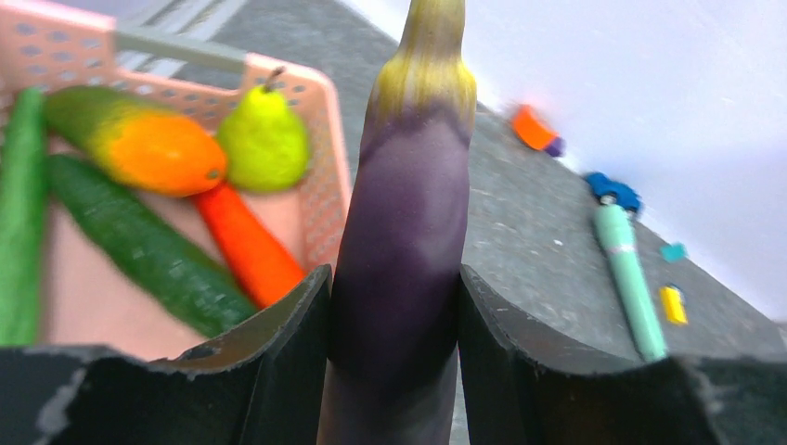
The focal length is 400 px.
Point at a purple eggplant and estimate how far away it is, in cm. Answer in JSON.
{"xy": [401, 231], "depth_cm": 11.6}
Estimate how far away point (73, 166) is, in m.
0.24
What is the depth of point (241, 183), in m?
0.30
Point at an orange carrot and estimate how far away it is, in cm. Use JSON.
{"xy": [246, 247], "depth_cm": 27.3}
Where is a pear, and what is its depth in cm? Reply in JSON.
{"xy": [264, 139], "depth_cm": 28.1}
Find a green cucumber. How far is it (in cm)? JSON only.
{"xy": [139, 251], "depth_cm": 23.5}
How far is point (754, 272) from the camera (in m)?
0.73
